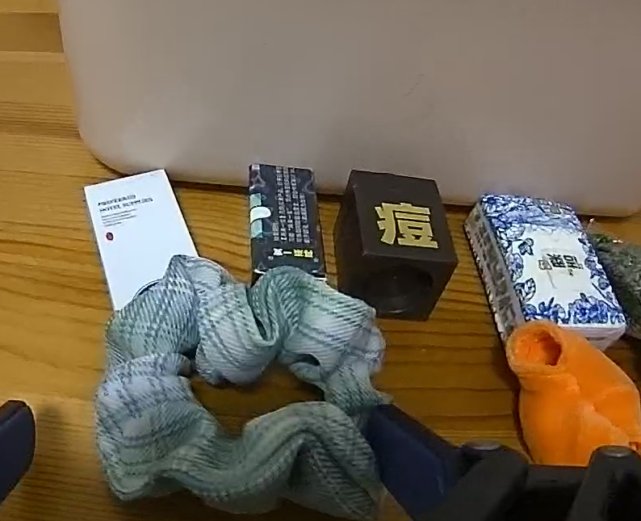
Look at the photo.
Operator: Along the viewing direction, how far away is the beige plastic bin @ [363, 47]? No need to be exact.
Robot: 18 centimetres.
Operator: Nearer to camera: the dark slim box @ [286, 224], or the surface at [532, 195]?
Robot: The dark slim box @ [286, 224].
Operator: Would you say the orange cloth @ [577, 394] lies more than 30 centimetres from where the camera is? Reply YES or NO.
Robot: NO.
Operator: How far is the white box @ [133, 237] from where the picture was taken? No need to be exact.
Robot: 19 centimetres.
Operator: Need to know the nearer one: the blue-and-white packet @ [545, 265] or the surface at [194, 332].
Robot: The surface at [194, 332].
